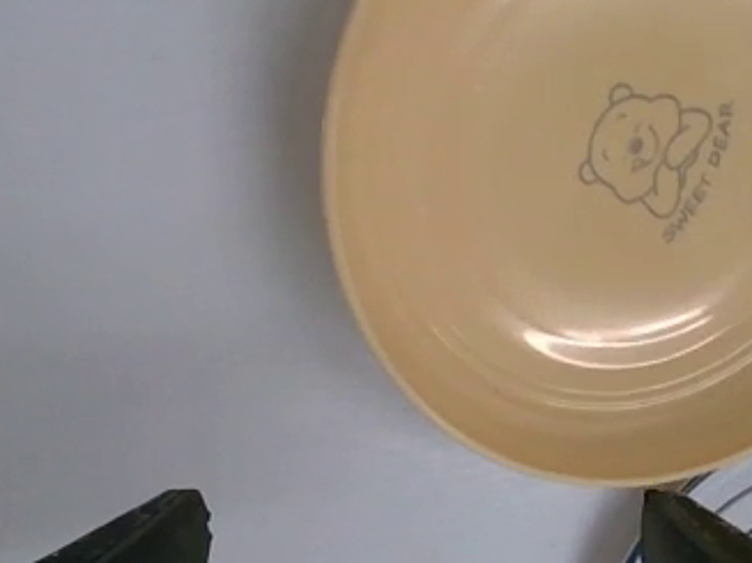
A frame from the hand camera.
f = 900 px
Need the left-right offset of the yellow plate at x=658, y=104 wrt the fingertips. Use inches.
right by 2.7 in

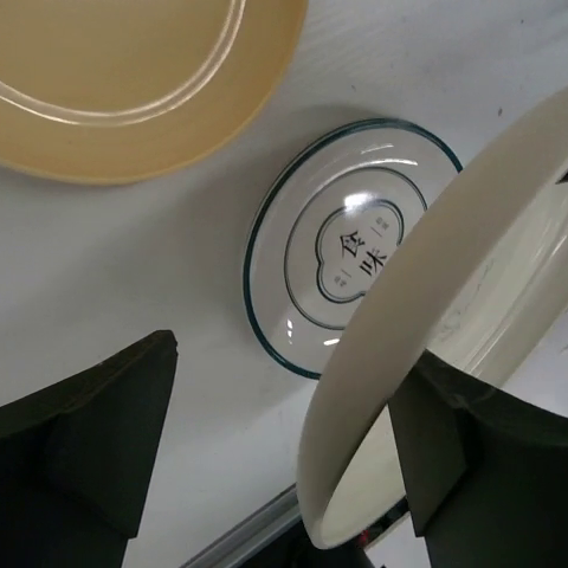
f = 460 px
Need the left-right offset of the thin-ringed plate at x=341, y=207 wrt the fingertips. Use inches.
right by 1.5 in

